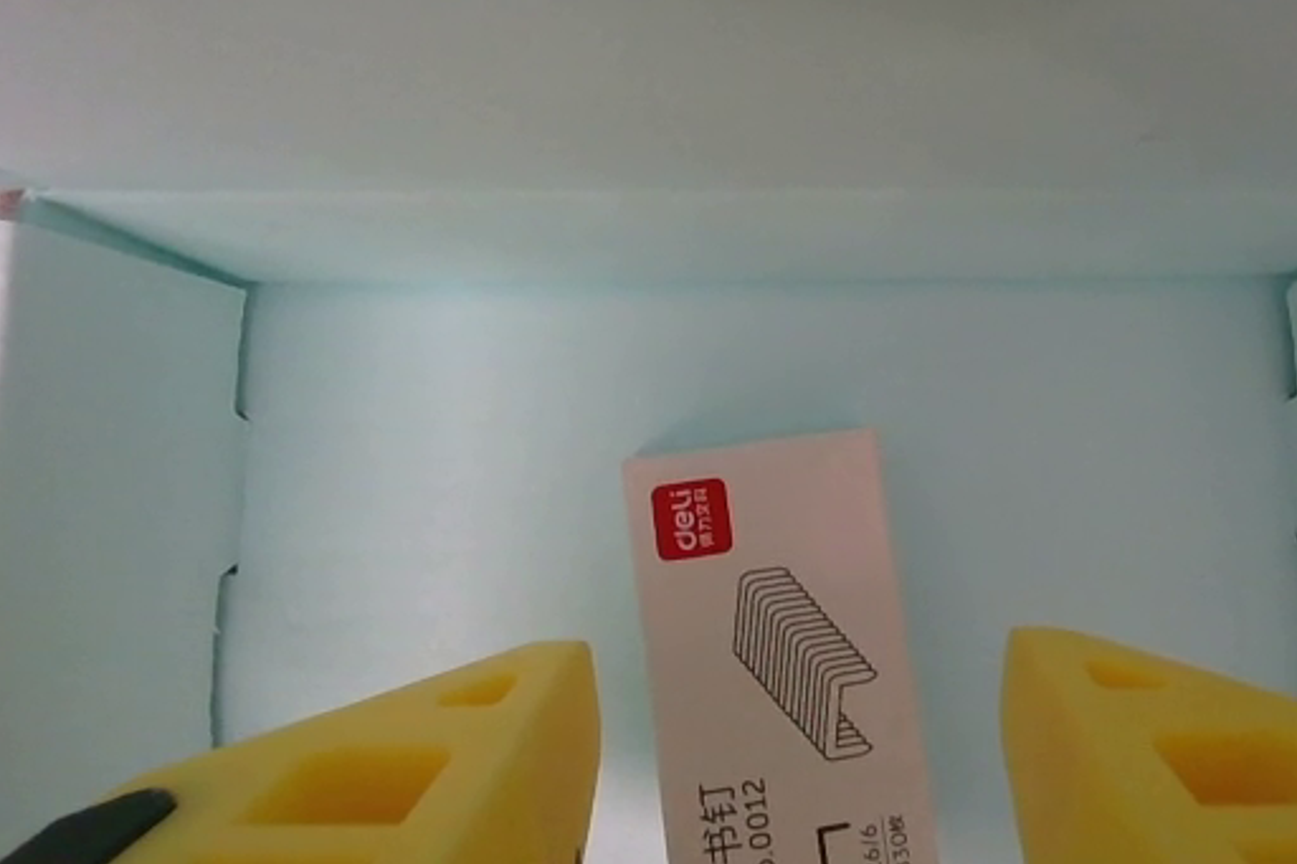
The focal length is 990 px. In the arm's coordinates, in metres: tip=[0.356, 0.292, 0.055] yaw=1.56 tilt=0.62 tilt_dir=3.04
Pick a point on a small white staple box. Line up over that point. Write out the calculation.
Small white staple box: pixel (771, 675)
Going straight down, the gripper lands at: (788, 649)
Error right in the image ≈ -0.002 m
Error up in the image ≈ -0.003 m
Image right, in the arm's axes = (cos(yaw), sin(yaw)) = (cos(1.56), sin(1.56)) = (0.011, 1.000)
Image up, in the arm's axes = (-sin(yaw), cos(yaw)) = (-1.000, 0.011)
Move = error right × image right + error up × image up = -0.002 × (0.011, 1.000) + (-0.003) × (-1.000, 0.011) = (0.003, -0.002) m
Goal = tip + move = (0.356, 0.292) + (0.003, -0.002) = (0.359, 0.290) m
Distance to move = √(0.003² + (-0.002)²) = 0.004 m
Already lined up (within 0.02 m)? 0.004 < 0.02, so yes
